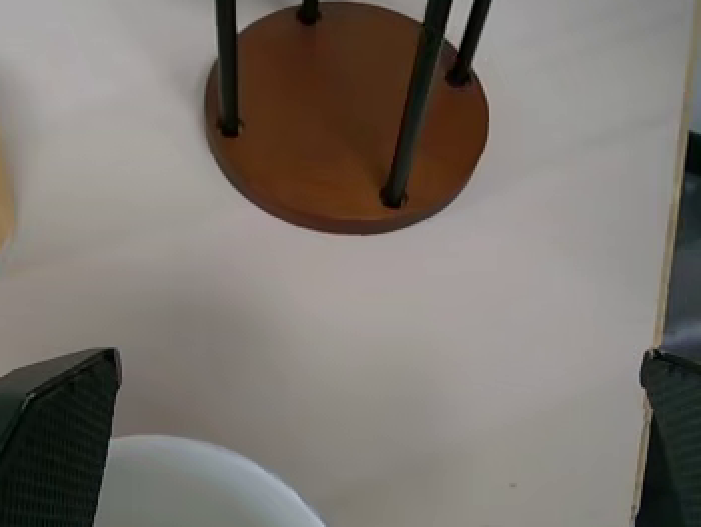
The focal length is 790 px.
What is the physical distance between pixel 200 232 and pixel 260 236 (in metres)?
0.021

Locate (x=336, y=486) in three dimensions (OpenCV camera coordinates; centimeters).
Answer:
(-0.4, 6.8, 23.7)

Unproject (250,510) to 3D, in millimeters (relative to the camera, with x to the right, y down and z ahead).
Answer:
(-20, 50, 156)

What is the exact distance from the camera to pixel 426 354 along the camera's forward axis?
262 millimetres

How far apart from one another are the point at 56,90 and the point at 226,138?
0.073 meters

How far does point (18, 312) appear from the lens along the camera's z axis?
0.247m

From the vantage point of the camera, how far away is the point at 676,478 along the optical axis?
0.098 metres

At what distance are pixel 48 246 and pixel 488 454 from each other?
16.0 cm

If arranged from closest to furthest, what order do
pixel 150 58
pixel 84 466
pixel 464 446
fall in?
1. pixel 84 466
2. pixel 464 446
3. pixel 150 58

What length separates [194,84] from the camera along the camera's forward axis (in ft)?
0.999

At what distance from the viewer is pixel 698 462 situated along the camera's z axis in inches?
3.68

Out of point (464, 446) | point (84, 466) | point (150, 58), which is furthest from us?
point (150, 58)

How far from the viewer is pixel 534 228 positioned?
0.945 ft

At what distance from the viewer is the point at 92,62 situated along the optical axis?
1.005 feet

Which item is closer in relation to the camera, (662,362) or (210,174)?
(662,362)

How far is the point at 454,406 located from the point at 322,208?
0.079 meters

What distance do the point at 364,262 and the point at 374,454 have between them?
0.067 metres

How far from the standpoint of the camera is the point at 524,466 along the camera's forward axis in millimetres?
247

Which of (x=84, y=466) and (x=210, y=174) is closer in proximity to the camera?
(x=84, y=466)

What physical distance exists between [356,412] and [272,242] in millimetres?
66

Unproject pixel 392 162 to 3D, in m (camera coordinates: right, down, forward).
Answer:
(0.014, -0.035, 0.283)

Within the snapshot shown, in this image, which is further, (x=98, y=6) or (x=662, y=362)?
(x=98, y=6)

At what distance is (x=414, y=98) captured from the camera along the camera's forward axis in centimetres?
22.7
